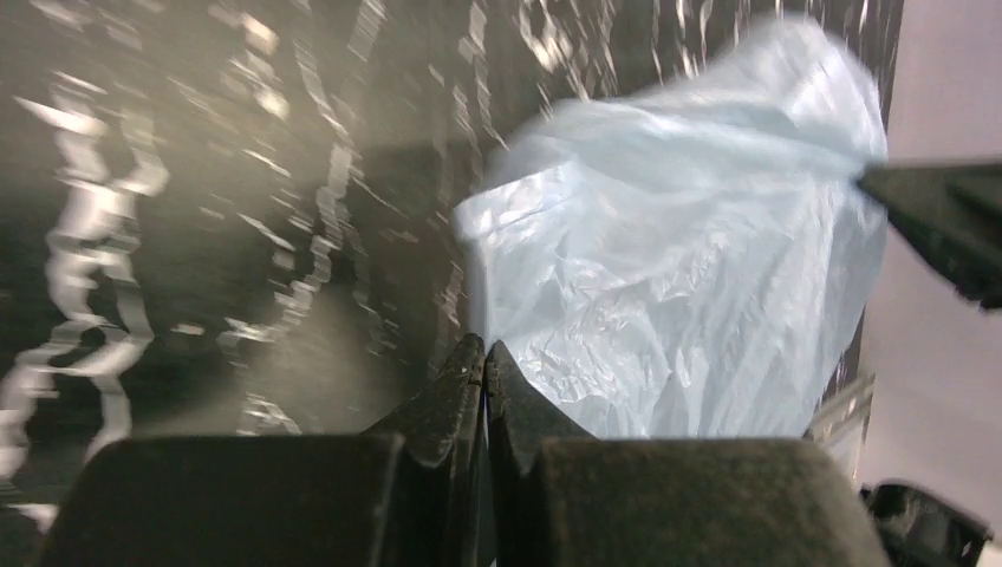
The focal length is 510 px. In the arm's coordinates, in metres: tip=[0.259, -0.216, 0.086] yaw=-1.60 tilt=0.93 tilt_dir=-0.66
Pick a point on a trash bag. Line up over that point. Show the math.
Trash bag: pixel (672, 233)
Going straight down, the gripper lands at: (367, 305)
Gap right in the picture ≈ 0.109 m
Gap up in the picture ≈ 0.029 m
Picture right, in the arm's axes = (cos(yaw), sin(yaw)) = (cos(-1.60), sin(-1.60)) = (-0.029, -1.000)
Picture up, in the arm's axes = (-sin(yaw), cos(yaw)) = (1.000, -0.029)
Move = gap right × picture right + gap up × picture up = 0.109 × (-0.029, -1.000) + 0.029 × (1.000, -0.029) = (0.026, -0.110) m
Goal = tip + move = (0.259, -0.216) + (0.026, -0.110) = (0.285, -0.326) m
Length of the move = √(0.026² + (-0.110)²) = 0.113 m
Already lined up (within 0.02 m)? 0.113 ≥ 0.02, so no
